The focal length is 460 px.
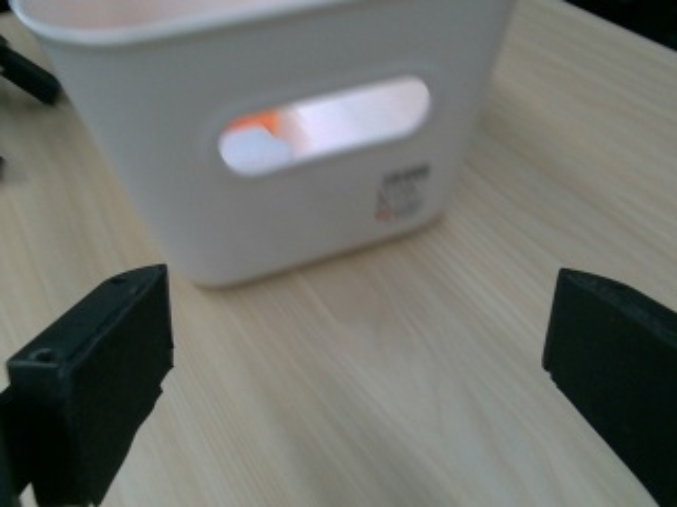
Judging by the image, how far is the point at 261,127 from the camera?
0.872ft

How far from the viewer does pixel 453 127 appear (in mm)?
207

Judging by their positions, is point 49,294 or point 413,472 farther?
point 49,294

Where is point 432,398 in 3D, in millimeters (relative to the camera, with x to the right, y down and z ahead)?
(43, 67, 217)

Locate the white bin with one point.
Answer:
(288, 138)

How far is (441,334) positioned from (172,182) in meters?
0.148

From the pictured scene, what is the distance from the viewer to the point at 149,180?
17.0cm

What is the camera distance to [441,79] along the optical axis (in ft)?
0.597

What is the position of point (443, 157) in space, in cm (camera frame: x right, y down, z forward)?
(4.9, -4.5, 22.0)

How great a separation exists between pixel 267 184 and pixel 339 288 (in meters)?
0.084

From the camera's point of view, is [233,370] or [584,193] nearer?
[233,370]

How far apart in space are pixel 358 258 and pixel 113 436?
201mm

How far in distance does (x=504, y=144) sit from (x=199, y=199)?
0.743ft

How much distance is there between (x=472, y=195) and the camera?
0.962ft

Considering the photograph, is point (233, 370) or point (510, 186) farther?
point (510, 186)

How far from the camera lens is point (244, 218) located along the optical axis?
20.0cm

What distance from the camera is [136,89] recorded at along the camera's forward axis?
5.42 inches

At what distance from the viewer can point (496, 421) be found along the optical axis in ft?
0.692
